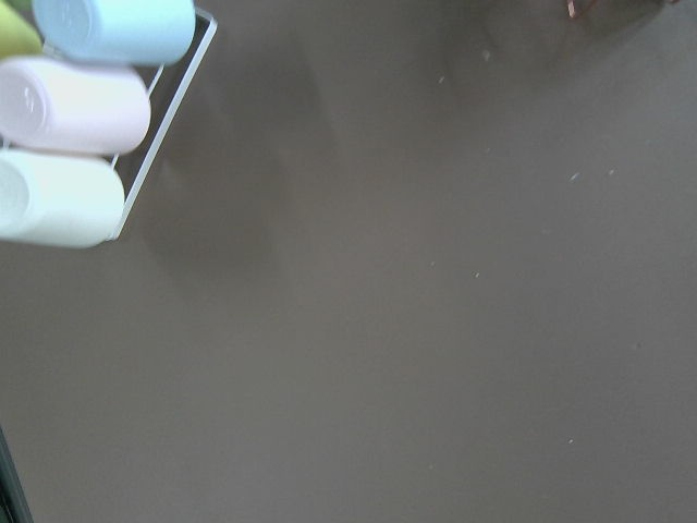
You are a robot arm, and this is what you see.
1. Quick one: depth of pixel (x=329, y=313) (meters)? Leave out the unit.
0.481
2. distance from camera to pixel (x=488, y=65) (meters)? Leave out the unit.
0.466
3. I'd like the distance from the camera to pixel (x=604, y=33). I need it in meters. Leave out the unit.
0.461
4. Pixel (x=248, y=78) is how far from the camera (meters)? Leave out the unit.
0.473
5. depth from camera for pixel (x=332, y=390)
I need it in meters. Leave out the unit.
0.485
6. Let me know the depth of pixel (x=335, y=162). I need it in meters. Leave out the unit.
0.474
7. Tell me how far into the scene pixel (x=10, y=278) sits, measured from the camera. I need it in meters. Leave out the unit.
0.491
